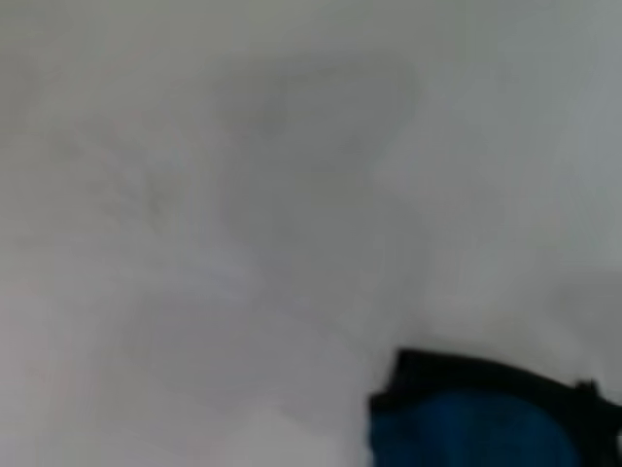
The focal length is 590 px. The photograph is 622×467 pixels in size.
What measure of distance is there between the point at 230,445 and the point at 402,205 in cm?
13.1

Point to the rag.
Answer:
(486, 423)

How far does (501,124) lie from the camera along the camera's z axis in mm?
286

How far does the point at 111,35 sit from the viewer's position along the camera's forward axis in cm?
32.4

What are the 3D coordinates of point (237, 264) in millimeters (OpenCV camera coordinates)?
(-38, 14, 276)

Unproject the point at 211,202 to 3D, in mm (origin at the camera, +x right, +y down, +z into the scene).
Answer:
(-51, -15, 285)

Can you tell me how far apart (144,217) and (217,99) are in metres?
0.071

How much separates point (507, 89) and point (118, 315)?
0.216m

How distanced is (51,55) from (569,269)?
0.285 metres

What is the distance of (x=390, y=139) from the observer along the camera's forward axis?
0.942 feet

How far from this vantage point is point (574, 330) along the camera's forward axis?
25.8cm

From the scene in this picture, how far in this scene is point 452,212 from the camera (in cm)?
27.2

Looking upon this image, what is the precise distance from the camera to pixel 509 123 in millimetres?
286

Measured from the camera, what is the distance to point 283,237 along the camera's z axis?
0.907ft

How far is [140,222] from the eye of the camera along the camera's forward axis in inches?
11.31
